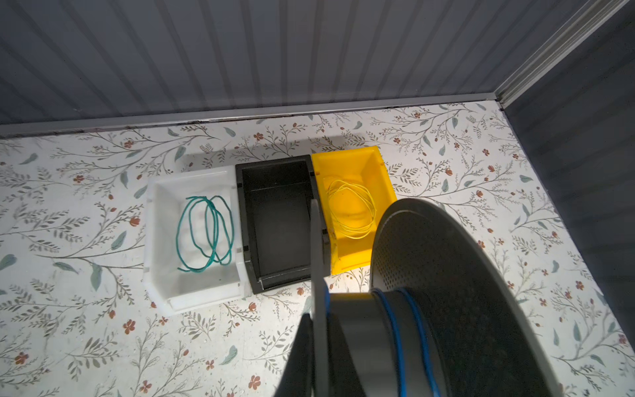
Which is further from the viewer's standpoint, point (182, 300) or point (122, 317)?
point (122, 317)

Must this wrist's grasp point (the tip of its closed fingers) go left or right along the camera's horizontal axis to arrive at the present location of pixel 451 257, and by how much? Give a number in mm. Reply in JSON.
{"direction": "right", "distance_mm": 59}

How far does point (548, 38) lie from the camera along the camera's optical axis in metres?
0.487

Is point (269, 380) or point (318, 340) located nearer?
point (318, 340)

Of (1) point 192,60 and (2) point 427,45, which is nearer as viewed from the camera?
(1) point 192,60

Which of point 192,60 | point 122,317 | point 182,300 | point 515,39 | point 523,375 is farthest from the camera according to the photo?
point 515,39

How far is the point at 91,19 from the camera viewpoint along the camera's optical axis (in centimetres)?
31.0

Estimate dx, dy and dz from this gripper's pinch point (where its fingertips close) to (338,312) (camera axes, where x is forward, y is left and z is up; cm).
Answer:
(2.9, -1.2, -0.7)

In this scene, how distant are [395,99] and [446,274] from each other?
0.553m

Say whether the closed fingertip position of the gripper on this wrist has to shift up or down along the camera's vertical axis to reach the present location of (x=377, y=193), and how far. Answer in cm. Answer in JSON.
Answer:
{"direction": "up", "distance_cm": 5.9}

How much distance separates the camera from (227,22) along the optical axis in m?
0.345

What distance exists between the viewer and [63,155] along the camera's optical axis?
397 millimetres

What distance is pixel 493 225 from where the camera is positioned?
0.452m

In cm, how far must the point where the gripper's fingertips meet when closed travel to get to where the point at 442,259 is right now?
6.4

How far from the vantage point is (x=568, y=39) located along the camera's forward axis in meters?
0.467

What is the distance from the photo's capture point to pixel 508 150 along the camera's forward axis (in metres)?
0.525

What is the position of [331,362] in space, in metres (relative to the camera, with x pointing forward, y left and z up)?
(0.068, -0.004, -0.046)

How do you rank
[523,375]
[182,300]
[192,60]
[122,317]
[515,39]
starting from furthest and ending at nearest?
[515,39] → [192,60] → [122,317] → [182,300] → [523,375]

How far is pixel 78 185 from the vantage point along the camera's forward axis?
15.08 inches

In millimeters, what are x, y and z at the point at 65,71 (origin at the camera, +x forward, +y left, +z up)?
(363, 412, 194)

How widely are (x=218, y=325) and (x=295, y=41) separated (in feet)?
1.492

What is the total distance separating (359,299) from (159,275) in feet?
0.952

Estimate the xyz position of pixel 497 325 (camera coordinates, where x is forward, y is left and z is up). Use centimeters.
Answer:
(7.4, -6.0, -4.0)

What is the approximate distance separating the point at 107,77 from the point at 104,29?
3.55 inches

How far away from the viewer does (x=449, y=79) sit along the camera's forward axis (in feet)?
1.785

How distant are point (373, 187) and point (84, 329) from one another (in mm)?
484

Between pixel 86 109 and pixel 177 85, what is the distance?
0.613 ft
